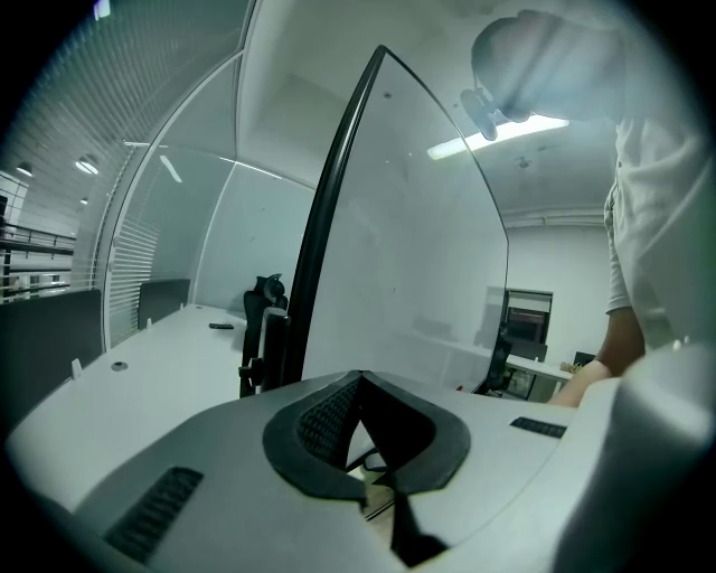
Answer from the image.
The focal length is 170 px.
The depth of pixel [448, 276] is 12.3 in.
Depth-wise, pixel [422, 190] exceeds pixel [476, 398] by 7.0 in.
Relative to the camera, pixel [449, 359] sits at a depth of 14.4 in.
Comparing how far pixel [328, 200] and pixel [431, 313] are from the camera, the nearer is pixel [328, 200].
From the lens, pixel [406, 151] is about 8.4 in away.
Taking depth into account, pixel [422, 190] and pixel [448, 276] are 6.7 in apart.
